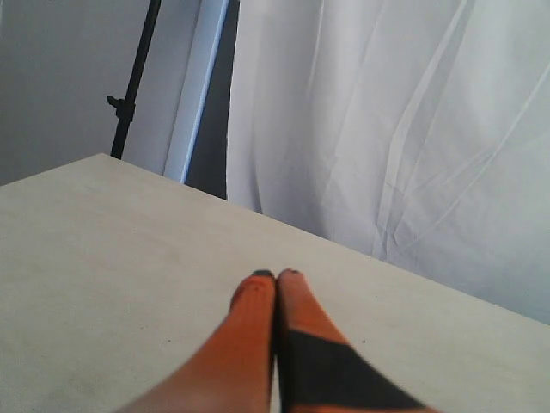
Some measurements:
Input: Locate a dark stand with one point. Return JSON.
Output: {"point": [133, 87]}
